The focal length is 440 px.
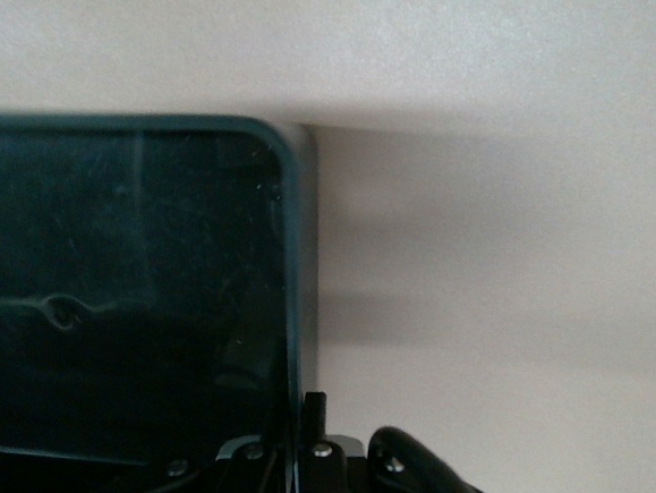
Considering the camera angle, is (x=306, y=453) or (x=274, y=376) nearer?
(x=306, y=453)

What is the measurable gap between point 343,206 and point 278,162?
4.0 centimetres

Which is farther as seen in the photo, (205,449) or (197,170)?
(205,449)

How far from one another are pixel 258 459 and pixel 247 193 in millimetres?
139

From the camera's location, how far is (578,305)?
0.230 meters

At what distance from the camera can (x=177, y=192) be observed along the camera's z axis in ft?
0.742

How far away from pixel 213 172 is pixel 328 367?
0.424 ft

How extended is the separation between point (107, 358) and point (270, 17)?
21.2cm

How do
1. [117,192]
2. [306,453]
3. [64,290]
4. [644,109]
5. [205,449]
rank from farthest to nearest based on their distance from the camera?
[205,449], [64,290], [117,192], [644,109], [306,453]

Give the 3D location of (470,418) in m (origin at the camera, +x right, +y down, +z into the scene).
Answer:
(0.086, 0.103, 0.260)

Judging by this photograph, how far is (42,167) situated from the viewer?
23.0 cm

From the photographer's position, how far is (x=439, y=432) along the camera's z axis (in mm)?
266

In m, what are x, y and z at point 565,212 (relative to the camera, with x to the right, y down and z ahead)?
(0.117, -0.017, 0.215)

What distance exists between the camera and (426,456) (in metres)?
0.111

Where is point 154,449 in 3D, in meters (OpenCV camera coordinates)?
(-0.110, 0.129, 0.274)

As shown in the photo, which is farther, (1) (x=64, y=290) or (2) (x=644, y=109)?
(1) (x=64, y=290)

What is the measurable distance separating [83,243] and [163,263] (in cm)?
4.7

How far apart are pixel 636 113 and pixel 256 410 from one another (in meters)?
0.250

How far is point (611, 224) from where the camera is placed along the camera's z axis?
0.703 feet

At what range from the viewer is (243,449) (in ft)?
0.383

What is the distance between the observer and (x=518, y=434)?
0.260 metres

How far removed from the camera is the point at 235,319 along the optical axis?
245 mm

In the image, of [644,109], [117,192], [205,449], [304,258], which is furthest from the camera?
[205,449]
